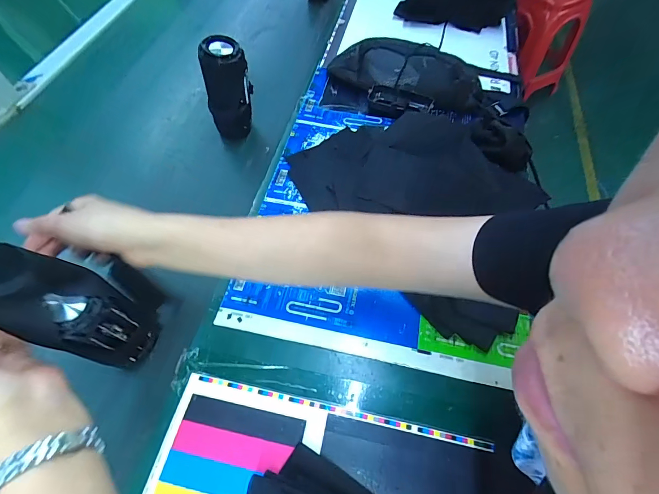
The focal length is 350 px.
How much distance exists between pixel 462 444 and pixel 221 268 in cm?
29.8

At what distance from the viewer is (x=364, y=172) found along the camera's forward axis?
0.469m

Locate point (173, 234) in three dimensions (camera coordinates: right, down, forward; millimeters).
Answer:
(-139, -11, 312)

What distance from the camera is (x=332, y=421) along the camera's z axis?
0.362 metres

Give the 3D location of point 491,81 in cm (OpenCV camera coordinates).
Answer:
(29.9, -30.5, 63.9)

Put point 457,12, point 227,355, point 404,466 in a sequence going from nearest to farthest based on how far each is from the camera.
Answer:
1. point 404,466
2. point 227,355
3. point 457,12

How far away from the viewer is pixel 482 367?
1.274 ft

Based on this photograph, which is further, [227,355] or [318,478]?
[227,355]

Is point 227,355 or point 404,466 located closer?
point 404,466

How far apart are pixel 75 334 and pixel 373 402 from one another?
0.288 metres

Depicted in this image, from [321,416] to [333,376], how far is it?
42mm

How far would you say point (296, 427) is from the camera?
0.358 m

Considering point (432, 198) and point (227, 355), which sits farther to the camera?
point (432, 198)

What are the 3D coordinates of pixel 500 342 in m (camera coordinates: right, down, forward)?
(0.197, 0.110, 0.401)

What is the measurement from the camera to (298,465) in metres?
0.333

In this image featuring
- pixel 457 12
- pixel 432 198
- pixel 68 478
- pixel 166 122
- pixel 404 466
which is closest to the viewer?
pixel 68 478

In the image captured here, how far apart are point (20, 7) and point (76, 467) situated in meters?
1.539

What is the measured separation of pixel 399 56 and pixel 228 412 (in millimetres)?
600

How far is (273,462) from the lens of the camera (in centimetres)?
34.1

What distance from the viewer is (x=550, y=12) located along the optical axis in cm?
125.7

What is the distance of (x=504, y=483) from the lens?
0.333 meters

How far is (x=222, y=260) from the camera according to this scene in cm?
32.9

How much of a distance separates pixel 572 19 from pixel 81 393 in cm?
176.8
